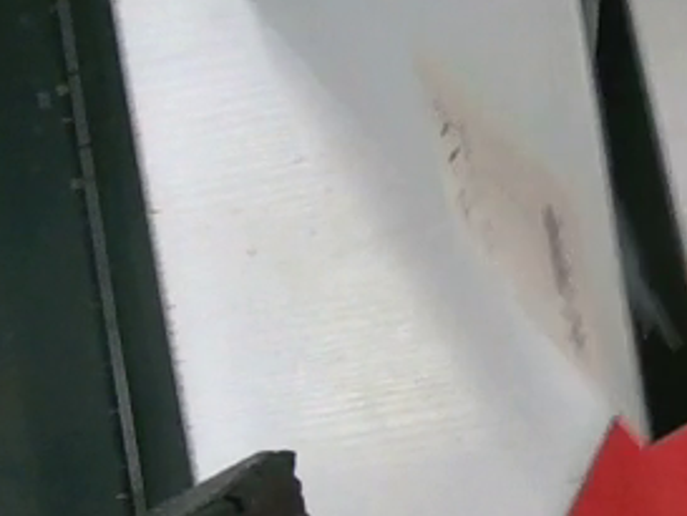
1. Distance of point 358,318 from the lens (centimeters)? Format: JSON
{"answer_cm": 52.6}
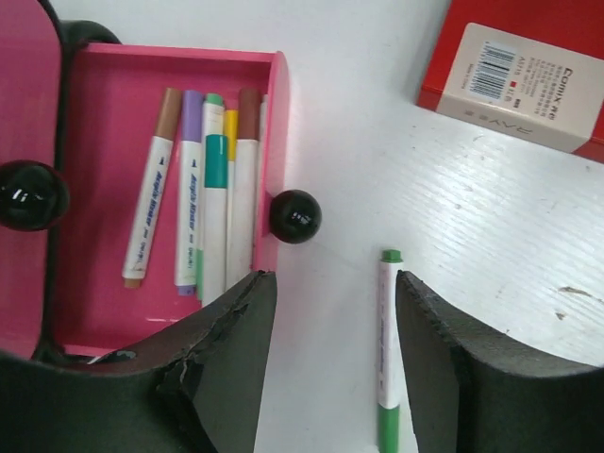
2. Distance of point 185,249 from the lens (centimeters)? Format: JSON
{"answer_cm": 25.0}
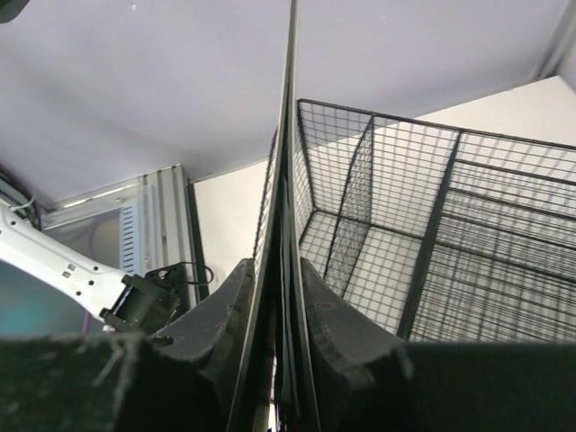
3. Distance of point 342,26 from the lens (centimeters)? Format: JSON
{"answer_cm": 59.4}
